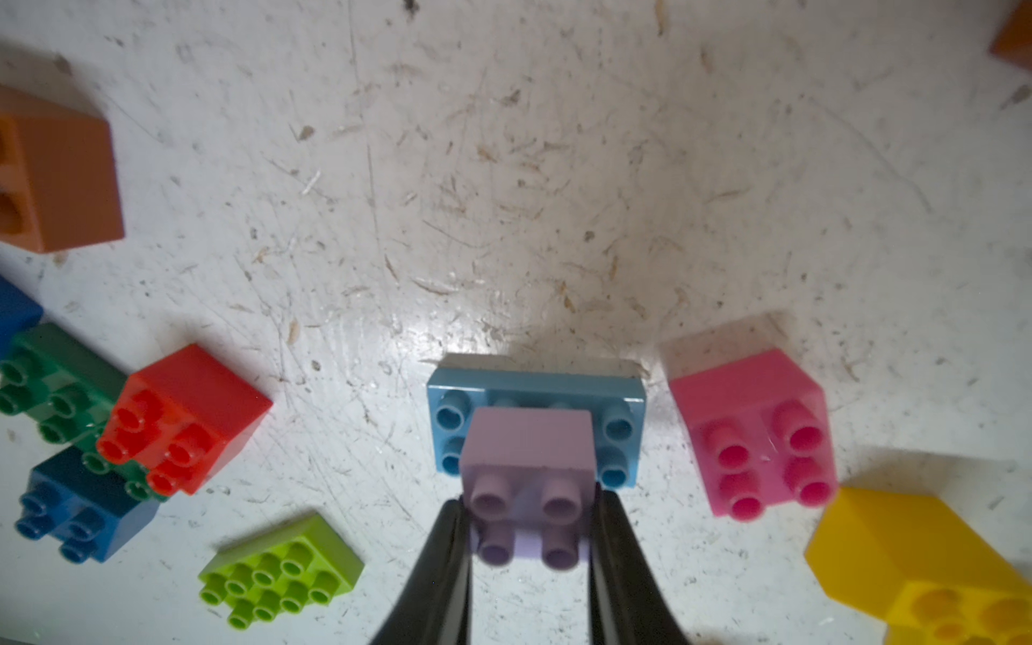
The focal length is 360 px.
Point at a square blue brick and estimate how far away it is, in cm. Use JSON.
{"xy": [460, 391], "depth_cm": 10.3}
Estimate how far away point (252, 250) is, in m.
0.108
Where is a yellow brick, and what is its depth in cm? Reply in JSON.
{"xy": [897, 558], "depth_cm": 9.5}
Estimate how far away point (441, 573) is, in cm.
6.5
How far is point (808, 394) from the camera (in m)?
0.086
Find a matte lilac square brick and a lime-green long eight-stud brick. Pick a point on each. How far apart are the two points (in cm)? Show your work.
Matte lilac square brick: at (528, 453), depth ≈ 8.2 cm
Lime-green long eight-stud brick: at (292, 567), depth ≈ 13.7 cm
Offset in the image plane ≈ 10.8 cm
Depth offset = 13.7 - 8.2 = 5.5 cm
Distance = √(offset in the image plane² + depth offset²) = √(10.8² + 5.5²) = 12.1 cm
